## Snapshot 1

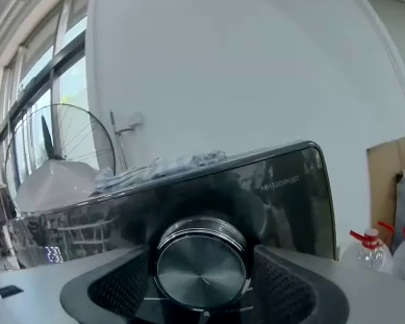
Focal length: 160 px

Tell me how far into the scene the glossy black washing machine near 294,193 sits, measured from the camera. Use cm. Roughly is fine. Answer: 11 cm
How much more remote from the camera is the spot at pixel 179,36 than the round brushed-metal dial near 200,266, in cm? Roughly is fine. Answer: 75 cm
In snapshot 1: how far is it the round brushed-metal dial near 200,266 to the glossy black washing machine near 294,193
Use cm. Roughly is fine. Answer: 9 cm
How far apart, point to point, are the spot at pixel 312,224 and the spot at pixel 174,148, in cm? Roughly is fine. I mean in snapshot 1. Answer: 83 cm
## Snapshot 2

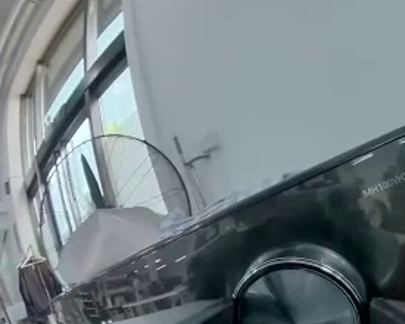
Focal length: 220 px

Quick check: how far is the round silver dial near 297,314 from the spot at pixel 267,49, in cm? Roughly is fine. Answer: 102 cm
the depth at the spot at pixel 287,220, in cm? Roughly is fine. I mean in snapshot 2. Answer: 9 cm
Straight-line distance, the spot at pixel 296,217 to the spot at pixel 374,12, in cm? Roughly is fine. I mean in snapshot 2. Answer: 103 cm
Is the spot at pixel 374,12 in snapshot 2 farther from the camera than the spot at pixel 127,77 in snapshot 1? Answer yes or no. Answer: no
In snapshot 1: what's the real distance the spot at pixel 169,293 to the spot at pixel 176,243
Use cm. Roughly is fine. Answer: 4 cm
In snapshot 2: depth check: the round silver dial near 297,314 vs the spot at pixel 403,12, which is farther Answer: the spot at pixel 403,12
